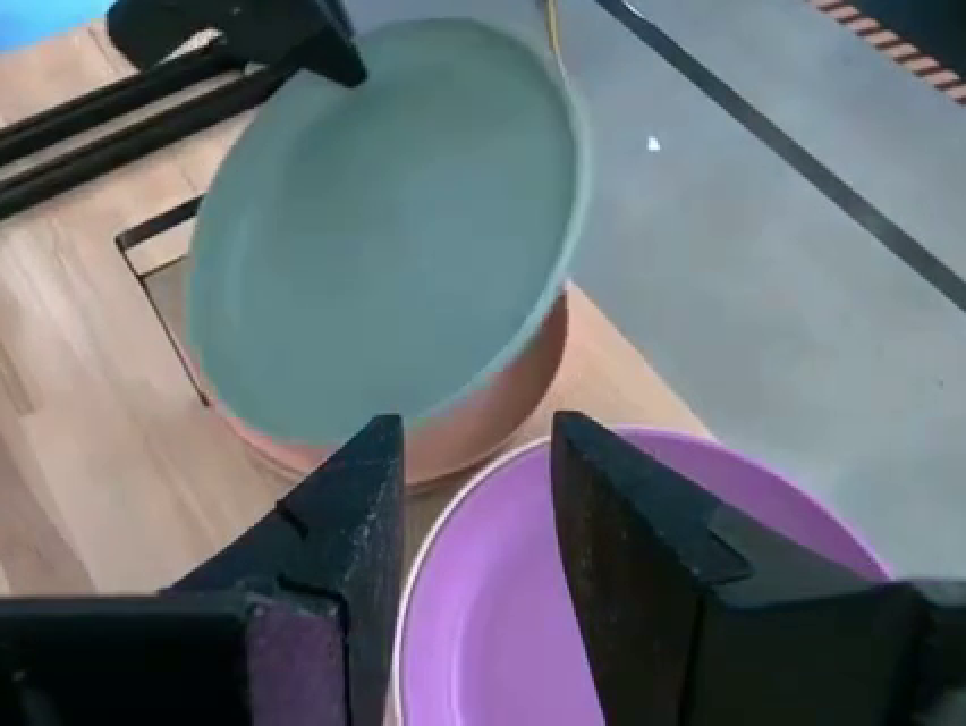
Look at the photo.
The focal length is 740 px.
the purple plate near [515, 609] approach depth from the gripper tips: 13.9 centimetres
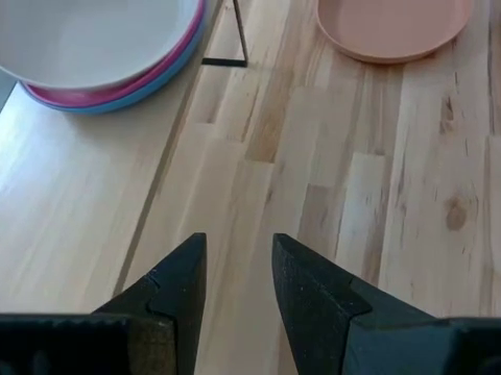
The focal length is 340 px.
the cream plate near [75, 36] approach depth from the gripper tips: 27.0 centimetres
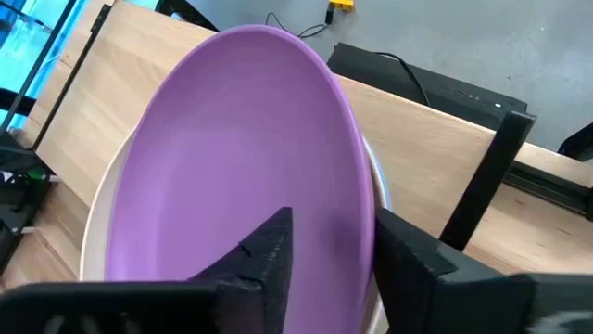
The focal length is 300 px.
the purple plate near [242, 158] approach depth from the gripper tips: 7.2 centimetres
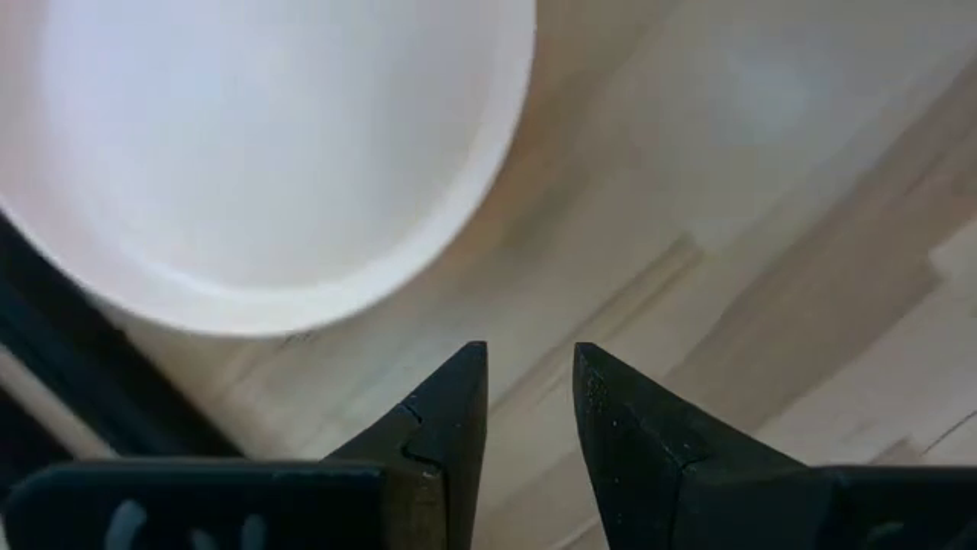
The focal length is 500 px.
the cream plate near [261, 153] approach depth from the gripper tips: 7.5 centimetres
